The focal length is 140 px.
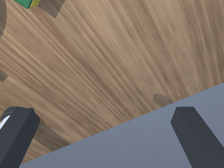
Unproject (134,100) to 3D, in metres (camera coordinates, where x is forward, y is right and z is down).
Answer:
(0.333, 0.054, 0.039)

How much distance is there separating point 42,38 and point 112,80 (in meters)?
0.156

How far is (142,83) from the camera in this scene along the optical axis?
0.302m

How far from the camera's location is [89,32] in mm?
230

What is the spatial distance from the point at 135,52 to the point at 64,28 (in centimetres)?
13.3

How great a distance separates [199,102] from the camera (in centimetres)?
132.2

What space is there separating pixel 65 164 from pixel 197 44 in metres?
2.396

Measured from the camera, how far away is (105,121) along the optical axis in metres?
0.380

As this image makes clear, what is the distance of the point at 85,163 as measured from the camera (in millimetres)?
2080

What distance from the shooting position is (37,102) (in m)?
0.331

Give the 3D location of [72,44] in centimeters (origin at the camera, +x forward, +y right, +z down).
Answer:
(24.2, -7.1, -7.1)

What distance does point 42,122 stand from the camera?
0.379 meters

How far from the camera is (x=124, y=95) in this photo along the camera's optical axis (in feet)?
1.059

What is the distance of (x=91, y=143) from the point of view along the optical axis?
68.20 inches

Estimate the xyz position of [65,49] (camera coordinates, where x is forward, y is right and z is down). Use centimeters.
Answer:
(24.8, -8.6, -6.3)
